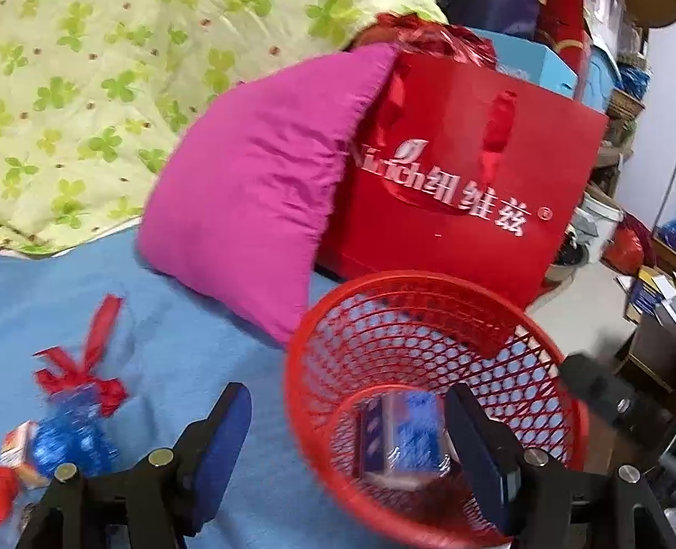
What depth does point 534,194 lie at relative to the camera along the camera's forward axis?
0.325 m

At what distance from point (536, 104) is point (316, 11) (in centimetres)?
46.5

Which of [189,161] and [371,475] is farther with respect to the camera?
[189,161]

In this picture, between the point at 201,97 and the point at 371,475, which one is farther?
the point at 201,97

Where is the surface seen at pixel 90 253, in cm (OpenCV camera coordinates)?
(-48.1, -5.0, 54.9)

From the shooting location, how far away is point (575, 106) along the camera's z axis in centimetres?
26.4

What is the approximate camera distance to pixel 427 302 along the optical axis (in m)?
0.324

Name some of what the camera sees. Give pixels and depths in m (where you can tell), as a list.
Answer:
- magenta pillow (255, 205): 0.366 m
- blue toothpaste box (402, 439): 0.265 m
- red mesh basket (323, 324)
- red gift bag (465, 194): 0.364 m
- green clover quilt (91, 53)
- blue blanket (211, 363): 0.367 m

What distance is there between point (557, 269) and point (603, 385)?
1.308 metres

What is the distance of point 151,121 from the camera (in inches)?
29.58

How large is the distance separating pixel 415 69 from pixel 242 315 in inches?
14.28

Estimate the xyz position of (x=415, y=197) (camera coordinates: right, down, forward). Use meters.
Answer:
(0.091, -0.092, 0.397)

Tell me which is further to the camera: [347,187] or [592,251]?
[592,251]

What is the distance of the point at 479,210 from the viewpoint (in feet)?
1.187

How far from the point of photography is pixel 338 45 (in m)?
0.515

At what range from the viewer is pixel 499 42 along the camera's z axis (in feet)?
1.605

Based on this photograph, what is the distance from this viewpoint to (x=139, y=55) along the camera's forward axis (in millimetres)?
667

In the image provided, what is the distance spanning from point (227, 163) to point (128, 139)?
22.15 inches
